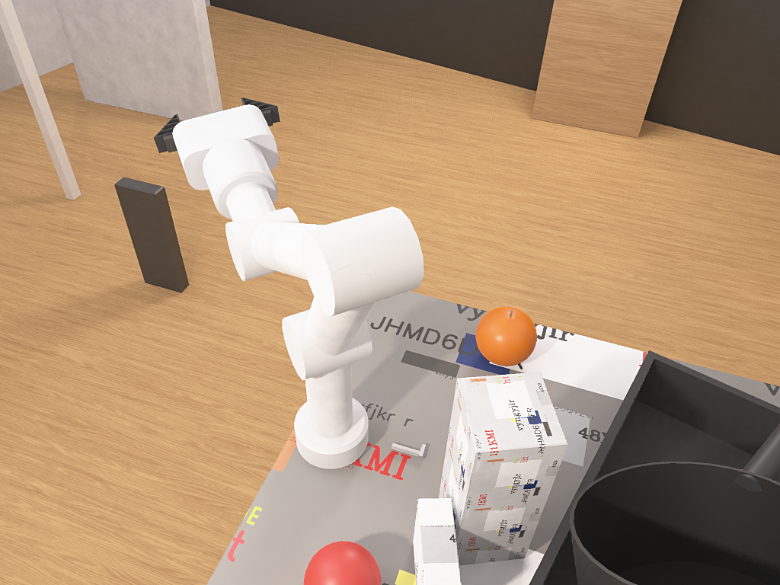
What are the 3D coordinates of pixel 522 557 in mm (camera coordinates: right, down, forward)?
(124, 249, 598)

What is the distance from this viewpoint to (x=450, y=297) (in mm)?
1940

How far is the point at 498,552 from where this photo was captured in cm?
58.5

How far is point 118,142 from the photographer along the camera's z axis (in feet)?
8.381

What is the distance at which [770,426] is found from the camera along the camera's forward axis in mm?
656

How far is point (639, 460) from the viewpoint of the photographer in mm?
681

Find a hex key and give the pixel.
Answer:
(410, 451)

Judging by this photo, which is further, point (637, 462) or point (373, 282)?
point (637, 462)

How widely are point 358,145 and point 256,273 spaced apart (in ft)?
6.749

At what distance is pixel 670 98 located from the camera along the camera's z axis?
2.716m

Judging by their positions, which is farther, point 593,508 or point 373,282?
point 593,508

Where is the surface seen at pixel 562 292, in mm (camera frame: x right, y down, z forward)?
(535, -1, 1972)

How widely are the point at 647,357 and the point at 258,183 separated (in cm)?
46.0

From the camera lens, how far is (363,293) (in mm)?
409

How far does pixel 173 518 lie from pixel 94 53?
2.064m

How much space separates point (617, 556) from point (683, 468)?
0.306 feet

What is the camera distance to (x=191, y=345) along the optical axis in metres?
1.767

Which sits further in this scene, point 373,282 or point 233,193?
point 233,193
